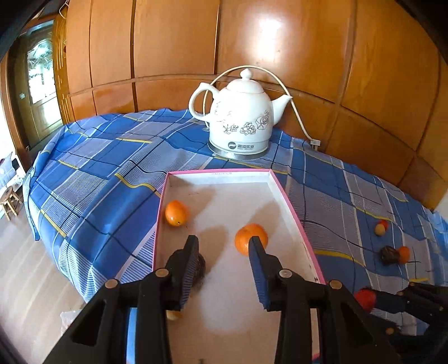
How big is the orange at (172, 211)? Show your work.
Actual size ≈ 3.4 cm
Opposite edges: (166, 205), (185, 222)
Size in pixels = sqrt((185 - 166)^2 + (222 - 205)^2) = 25 px
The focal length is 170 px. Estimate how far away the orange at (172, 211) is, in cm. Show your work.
Depth = focal length * actual size / size in pixels = 170 * 3.4 / 25 = 23.1 cm
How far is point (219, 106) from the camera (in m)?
0.325
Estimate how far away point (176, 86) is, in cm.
51.4
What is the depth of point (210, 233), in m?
0.232
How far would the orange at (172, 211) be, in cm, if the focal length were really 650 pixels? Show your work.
Depth = focal length * actual size / size in pixels = 650 * 3.4 / 25 = 88.4 cm
